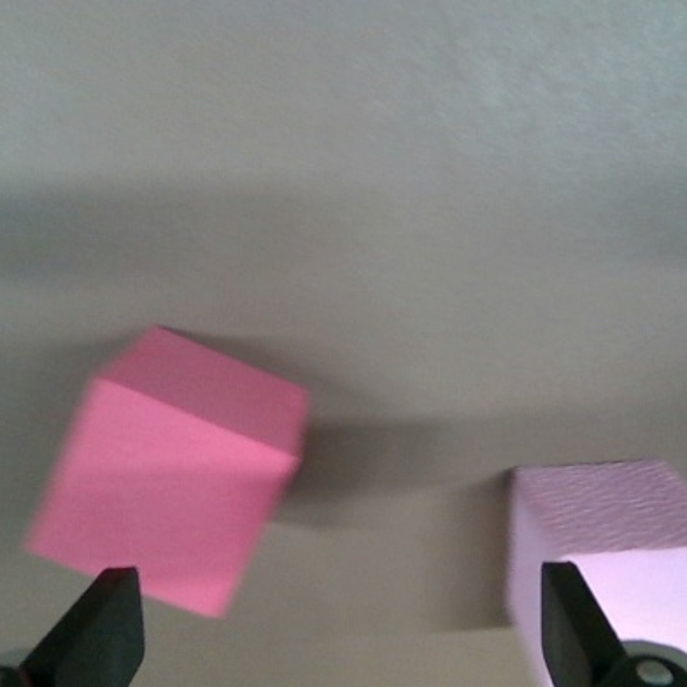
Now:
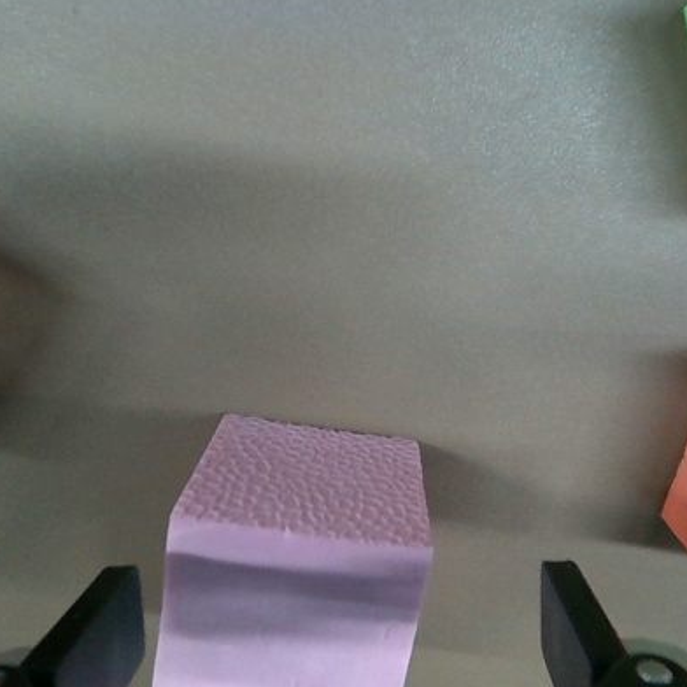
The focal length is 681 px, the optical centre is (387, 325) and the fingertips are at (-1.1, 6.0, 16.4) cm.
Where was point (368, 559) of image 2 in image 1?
out of view
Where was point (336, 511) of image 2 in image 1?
[655, 528]
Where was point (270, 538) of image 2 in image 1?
[627, 558]
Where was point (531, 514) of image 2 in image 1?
out of view
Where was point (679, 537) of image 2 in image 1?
out of view
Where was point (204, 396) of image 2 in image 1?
[489, 460]
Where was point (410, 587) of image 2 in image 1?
out of view
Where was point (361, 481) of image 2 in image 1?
[650, 500]
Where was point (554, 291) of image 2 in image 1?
out of view
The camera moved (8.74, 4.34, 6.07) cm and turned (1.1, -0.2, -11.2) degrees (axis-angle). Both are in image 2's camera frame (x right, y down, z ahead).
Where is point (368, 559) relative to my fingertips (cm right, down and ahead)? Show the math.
In image 1: out of view, so can't triangulate
Estimated depth: about 15.3 cm
Right of the camera = (x - centre x) * depth / focal length = (368 - 387) * 15.3 / 681 = -0.4 cm
Down from the camera = (y - centre y) * depth / focal length = (559 - 325) * 15.3 / 681 = 5.3 cm
Offset = (right, down, depth) - fingertips = (-0.4, 5.3, 15.3) - (-1.1, 6.0, 16.4) = (0.7, -0.7, -1.1) cm
Between the fingers? yes
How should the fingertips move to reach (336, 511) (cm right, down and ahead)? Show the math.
In image 1: (655, 528)
Lens distortion: small
With the camera's turn undone = (655, 528) rotated by (-1.1, 0.2, 11.2) degrees = (613, 591)
Shift in x = 613 - 336 = 277 px
Pixels from centre = 613 - 387 = 226 px
Depth = (focal length * move right - pixels from centre * move ahead) / shift = (681 * 8.74 - 226 * 6.07) / 277 = (5951.94 - 1371.82) / 277 = 4580.12 / 277 = 16.5 cm
Right of the camera = (x - centre x) * depth / focal length = (336 - 387) * 16.5 / 681 = -1.2 cm
Down from the camera = (y - centre y) * depth / focal length = (511 - 325) * 16.5 / 681 = 4.5 cm
Offset = (right, down, depth) - fingertips = (-1.2, 4.5, 16.5) - (-1.1, 6.0, 16.4) = (-0.1, -1.5, 0.1) cm
Between the fingers? maybe
